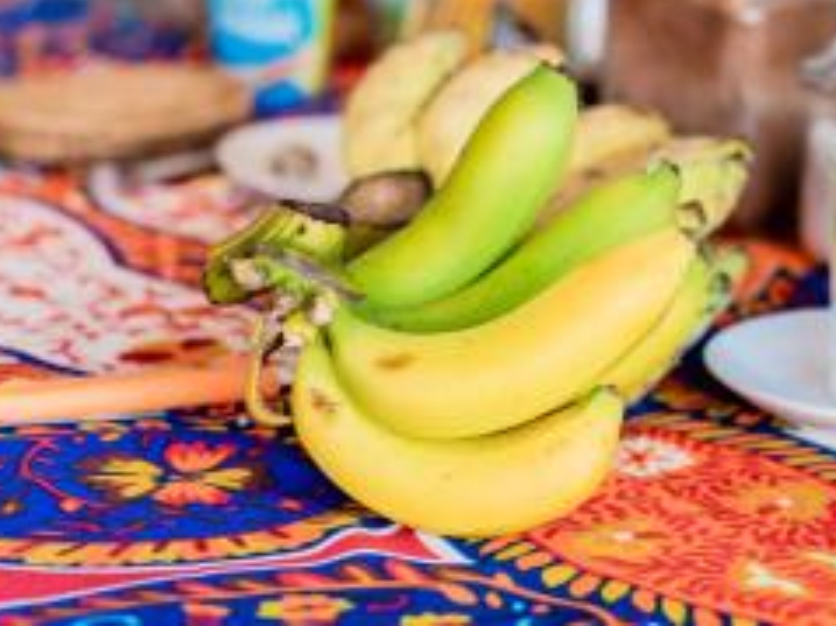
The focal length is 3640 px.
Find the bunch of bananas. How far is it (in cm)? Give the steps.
Position in the image: (487, 295)
Opposite edges: (313, 449), (732, 141)
Size in the image = sqrt((732 - 313)**2 + (449 - 141)**2) = 520 px
Actual size ~ 19.8 cm
Distance from the camera = focal length * actual size / size in the image = 3640 * 19.8 / 520 = 138.6 cm
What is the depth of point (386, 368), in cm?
136.0
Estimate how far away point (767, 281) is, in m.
1.706
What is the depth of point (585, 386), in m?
1.374
